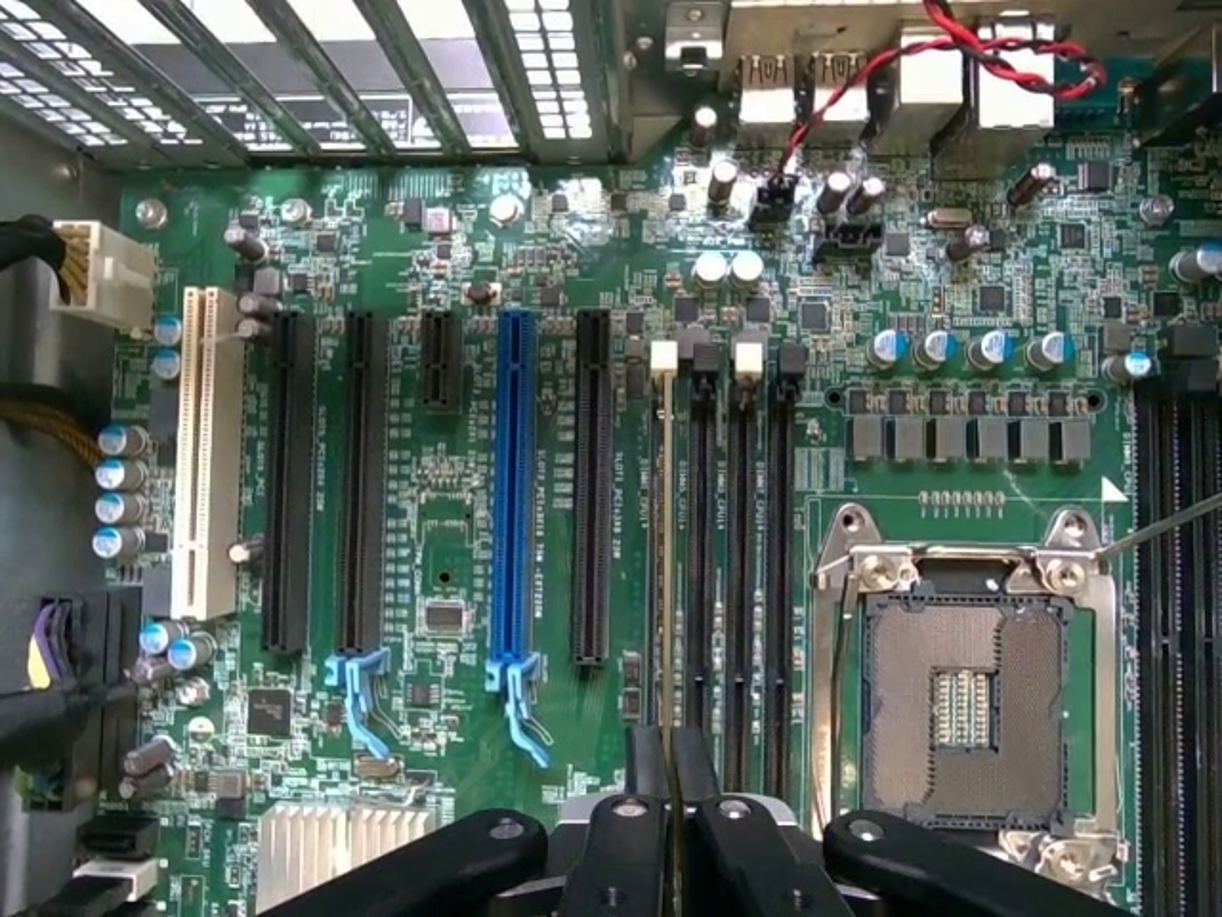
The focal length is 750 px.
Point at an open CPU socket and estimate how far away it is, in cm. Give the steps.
Pixel: (961, 700)
Edge pixels: (816, 697), (1112, 700)
Span in pixels = √((1112 − 816)² + (700 − 697)²) = 296 px
Physical span ≈ 7.5 cm
Distance from the camera = focal length × physical span / span in pixels = 750 × 7.5 / 296 = 19.0 cm
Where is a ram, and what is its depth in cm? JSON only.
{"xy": [663, 572], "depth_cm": 19.1}
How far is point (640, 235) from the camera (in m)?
0.20
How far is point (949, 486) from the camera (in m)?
0.20
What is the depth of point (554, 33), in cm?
14.8
